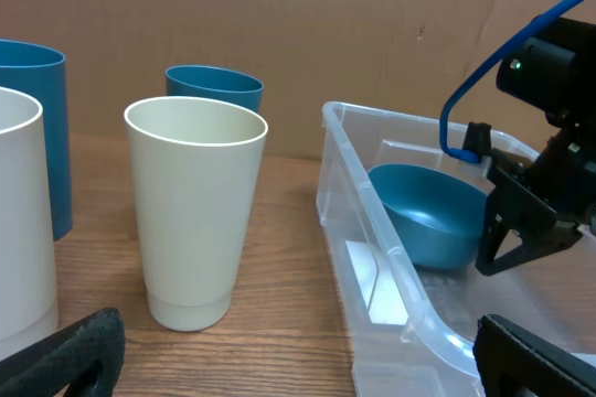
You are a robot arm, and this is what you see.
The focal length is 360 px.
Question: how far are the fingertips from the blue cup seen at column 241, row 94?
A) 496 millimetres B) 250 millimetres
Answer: B)

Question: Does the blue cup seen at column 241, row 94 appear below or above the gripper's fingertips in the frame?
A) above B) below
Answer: A)

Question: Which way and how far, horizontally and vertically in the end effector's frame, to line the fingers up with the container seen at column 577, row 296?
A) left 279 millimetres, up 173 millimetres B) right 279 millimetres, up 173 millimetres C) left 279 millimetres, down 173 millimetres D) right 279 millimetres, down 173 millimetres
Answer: D)

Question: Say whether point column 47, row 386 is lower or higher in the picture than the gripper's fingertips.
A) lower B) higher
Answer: A)

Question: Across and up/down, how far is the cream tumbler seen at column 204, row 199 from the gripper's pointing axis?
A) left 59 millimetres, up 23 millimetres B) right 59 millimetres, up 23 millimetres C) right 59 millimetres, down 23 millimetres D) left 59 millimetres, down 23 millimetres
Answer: D)

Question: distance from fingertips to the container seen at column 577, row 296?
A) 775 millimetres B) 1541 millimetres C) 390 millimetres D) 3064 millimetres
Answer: C)

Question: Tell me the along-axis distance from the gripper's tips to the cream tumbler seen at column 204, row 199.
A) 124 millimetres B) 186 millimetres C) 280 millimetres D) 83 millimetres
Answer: A)

